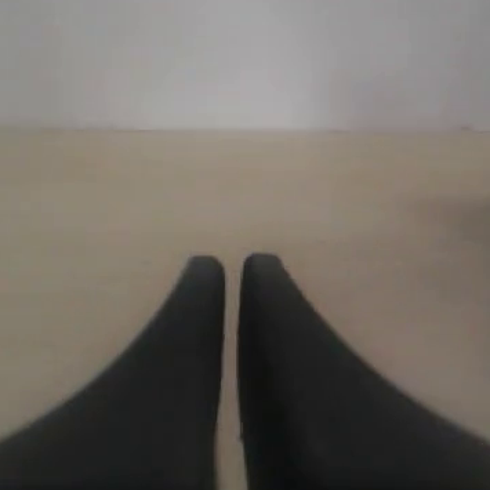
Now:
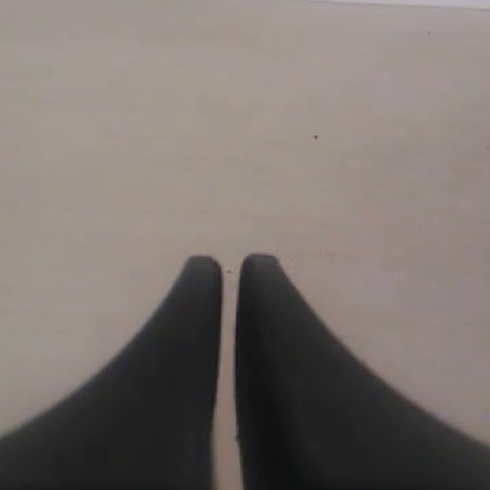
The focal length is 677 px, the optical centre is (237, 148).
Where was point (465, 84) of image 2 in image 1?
[275, 205]
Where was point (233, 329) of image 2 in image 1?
on the gripper
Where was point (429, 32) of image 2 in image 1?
[250, 157]
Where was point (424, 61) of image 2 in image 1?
[244, 185]
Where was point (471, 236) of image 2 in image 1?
hidden
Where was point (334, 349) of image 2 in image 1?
on the gripper
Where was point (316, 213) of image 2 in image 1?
hidden
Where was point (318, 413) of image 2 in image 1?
on the gripper
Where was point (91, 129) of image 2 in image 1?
out of view
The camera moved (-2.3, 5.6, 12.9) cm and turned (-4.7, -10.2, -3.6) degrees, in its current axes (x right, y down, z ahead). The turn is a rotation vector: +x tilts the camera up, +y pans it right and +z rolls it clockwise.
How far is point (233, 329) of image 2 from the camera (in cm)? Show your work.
Match in image 1: it moves with the camera, so can't triangulate
Depth ≈ 8.8 cm
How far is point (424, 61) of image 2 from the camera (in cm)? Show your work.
Match in image 1: (244, 185)
Lens distortion: small
Corrected for the turn = (244, 185) rotated by (4.7, 10.2, 3.6) degrees = (365, 134)
Shift in y = 134 − 61 = 73 px
Pixels from centre = 134 − 148 = -14 px
Depth = (focal length × move down − pixels from centre × move ahead) ÷ shift = (677 × 5.6 − (-14) × 12.9) ÷ 73 = (3791.2 − (-180.6)) ÷ 73 = 3971.8 ÷ 73 = 54.4 cm
